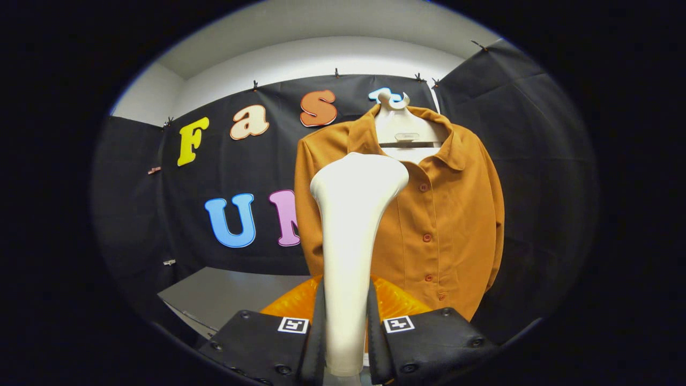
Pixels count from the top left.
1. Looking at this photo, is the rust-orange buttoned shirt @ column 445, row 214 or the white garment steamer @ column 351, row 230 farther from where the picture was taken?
My answer is the rust-orange buttoned shirt.
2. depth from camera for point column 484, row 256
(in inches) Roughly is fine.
Maybe 11 inches.
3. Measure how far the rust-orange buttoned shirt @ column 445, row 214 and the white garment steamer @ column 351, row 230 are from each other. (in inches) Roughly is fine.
9 inches or so.
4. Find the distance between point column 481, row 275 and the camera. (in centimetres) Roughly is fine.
I'd say 27 centimetres.
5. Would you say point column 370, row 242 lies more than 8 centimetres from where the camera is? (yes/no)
yes
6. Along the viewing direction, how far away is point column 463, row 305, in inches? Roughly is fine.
Somewhere near 10 inches.
